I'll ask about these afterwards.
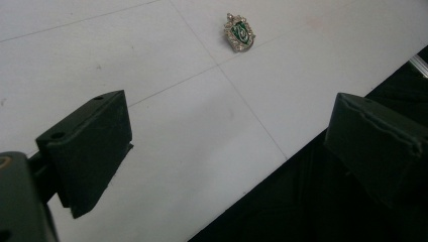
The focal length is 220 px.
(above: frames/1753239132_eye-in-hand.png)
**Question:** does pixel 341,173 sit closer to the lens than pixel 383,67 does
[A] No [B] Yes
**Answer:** [B]

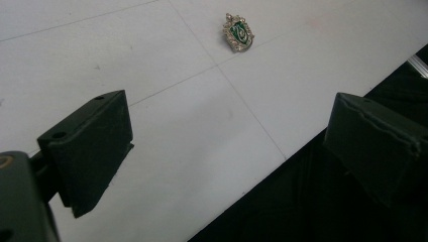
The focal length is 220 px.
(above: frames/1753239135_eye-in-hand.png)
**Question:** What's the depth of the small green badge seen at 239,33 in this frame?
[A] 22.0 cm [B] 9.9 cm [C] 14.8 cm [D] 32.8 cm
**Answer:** [A]

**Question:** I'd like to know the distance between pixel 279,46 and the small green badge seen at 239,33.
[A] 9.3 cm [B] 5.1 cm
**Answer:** [B]

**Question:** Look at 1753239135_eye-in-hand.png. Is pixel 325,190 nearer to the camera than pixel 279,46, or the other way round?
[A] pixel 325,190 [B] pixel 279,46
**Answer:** [A]

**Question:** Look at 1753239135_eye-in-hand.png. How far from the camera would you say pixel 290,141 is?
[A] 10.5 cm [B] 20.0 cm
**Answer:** [B]

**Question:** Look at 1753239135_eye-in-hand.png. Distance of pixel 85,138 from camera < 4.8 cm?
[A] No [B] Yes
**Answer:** [A]

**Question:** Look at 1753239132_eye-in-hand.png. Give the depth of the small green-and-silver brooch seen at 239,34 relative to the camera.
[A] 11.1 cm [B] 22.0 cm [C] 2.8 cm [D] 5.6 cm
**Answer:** [B]

